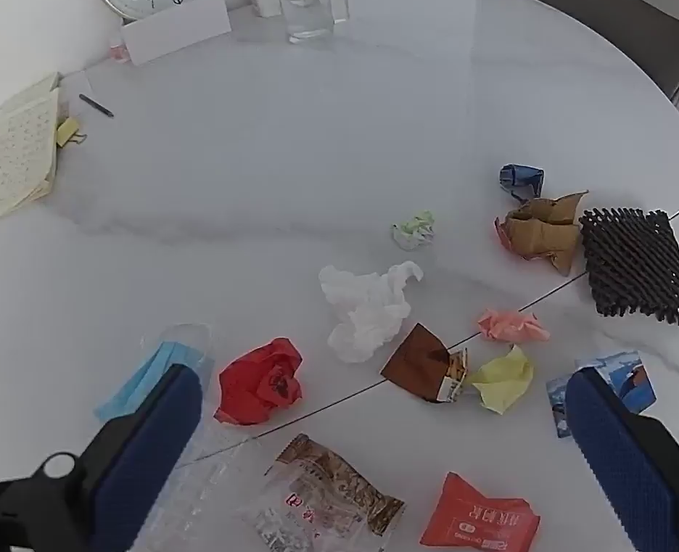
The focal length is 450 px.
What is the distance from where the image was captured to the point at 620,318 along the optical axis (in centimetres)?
34.9

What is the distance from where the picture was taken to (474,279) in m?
0.389

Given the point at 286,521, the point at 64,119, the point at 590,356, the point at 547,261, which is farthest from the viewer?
the point at 64,119

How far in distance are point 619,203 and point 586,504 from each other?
320 millimetres

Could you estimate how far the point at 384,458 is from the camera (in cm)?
31.4

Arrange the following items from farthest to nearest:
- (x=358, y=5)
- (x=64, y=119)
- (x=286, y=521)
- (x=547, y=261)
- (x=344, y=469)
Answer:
(x=358, y=5)
(x=64, y=119)
(x=547, y=261)
(x=344, y=469)
(x=286, y=521)

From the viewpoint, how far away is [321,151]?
0.498 metres

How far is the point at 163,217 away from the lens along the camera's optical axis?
469 mm

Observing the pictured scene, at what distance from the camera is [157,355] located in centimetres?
34.8

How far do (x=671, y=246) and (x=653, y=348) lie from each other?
106 mm

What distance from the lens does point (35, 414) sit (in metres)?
0.353

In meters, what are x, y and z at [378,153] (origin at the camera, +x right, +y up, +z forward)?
(0.042, 0.137, 0.488)

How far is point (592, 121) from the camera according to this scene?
494 millimetres

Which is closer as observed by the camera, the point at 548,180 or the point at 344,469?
the point at 344,469

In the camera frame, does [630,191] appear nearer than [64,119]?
Yes

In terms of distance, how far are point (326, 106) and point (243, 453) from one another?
420mm

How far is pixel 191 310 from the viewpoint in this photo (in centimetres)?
40.1

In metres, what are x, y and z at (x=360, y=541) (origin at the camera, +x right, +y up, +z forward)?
(0.010, -0.177, 0.261)

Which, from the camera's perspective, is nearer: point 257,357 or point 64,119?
point 257,357

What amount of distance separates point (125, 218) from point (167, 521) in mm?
331

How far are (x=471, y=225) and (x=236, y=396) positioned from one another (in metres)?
0.269

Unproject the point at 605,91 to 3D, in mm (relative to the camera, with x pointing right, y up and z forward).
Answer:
(384, 270, 530)

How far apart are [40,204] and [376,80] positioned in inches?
19.59
